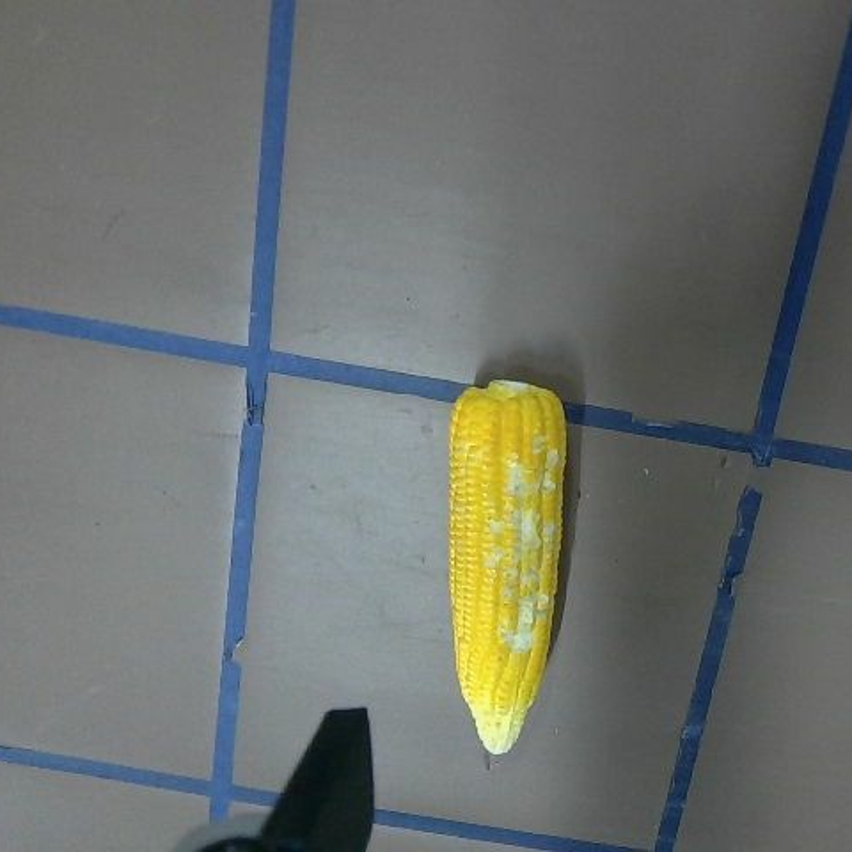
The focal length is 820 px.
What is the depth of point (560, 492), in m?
0.363
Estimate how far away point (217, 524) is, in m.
0.403
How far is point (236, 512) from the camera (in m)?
0.401
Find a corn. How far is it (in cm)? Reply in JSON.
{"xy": [508, 426], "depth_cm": 33.9}
